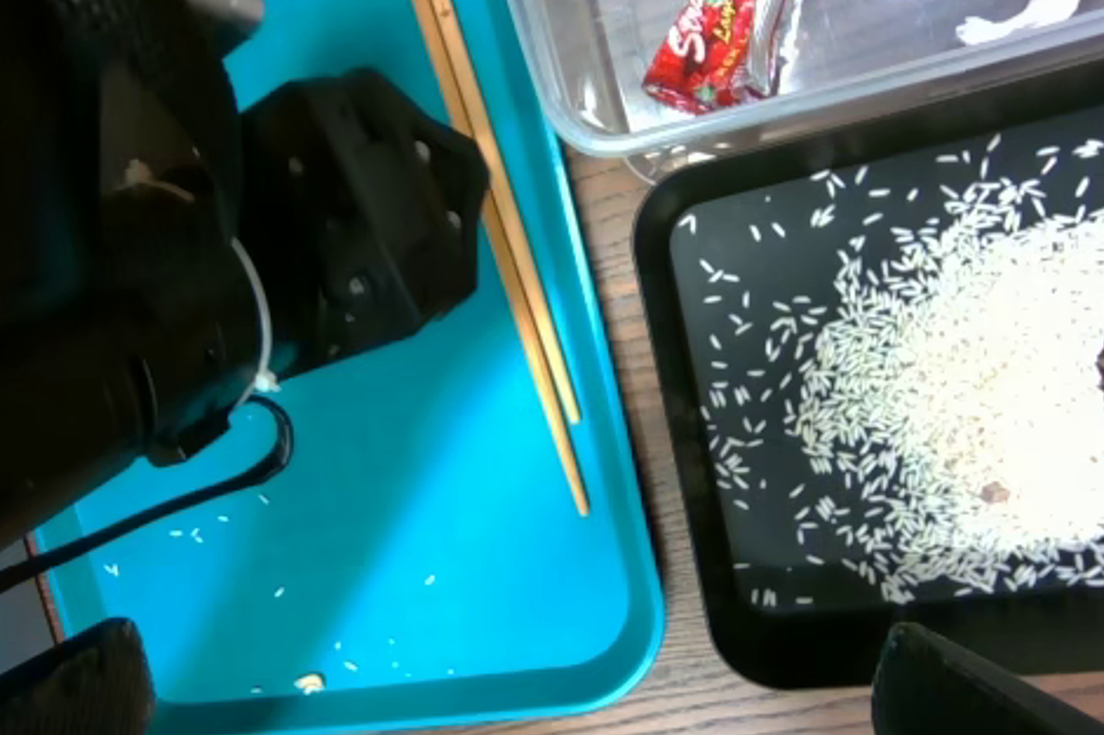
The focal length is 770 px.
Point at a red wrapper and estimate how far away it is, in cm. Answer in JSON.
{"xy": [705, 78], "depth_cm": 26.3}
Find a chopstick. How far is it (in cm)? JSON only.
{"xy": [548, 386], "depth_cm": 30.7}
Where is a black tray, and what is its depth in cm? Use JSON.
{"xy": [1048, 630], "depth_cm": 26.9}
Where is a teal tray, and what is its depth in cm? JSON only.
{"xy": [416, 578], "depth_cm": 34.1}
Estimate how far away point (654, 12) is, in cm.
27.2
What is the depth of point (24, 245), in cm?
11.5
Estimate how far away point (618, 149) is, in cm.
26.5
